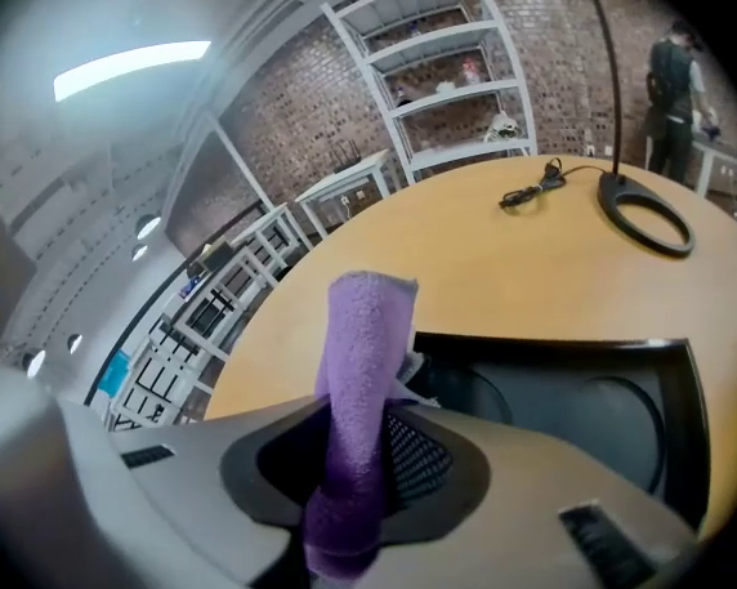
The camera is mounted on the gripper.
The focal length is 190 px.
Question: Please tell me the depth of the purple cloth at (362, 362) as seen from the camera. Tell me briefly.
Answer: The purple cloth at (362, 362) has a depth from the camera of 3.6 inches.

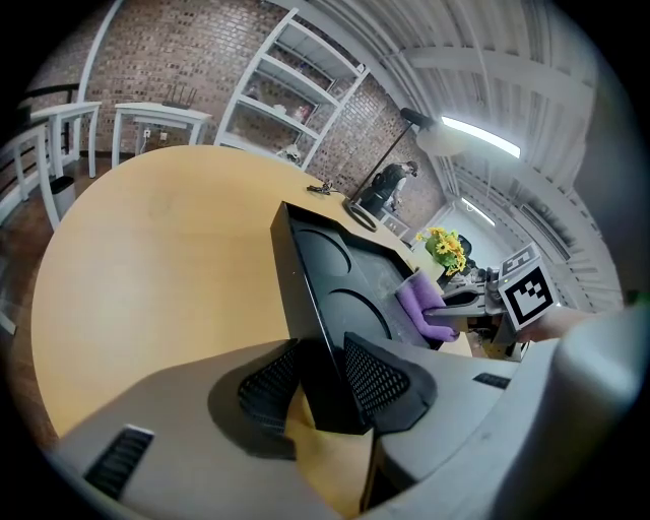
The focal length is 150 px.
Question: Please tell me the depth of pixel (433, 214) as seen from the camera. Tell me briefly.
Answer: Pixel (433, 214) has a depth from the camera of 171.9 inches.

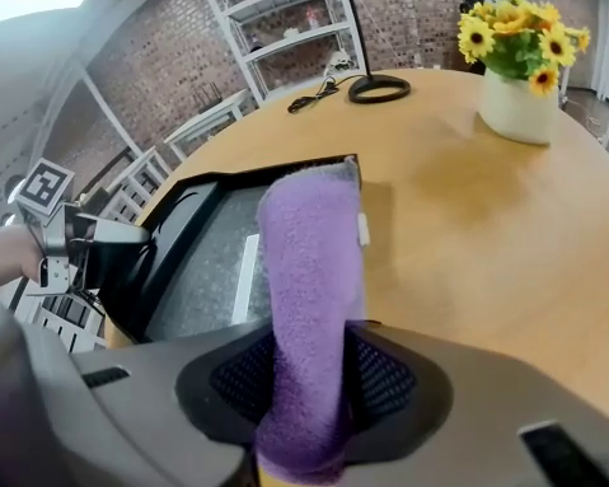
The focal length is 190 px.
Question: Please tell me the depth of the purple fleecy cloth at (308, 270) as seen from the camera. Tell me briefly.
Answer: The purple fleecy cloth at (308, 270) has a depth from the camera of 3.7 inches.

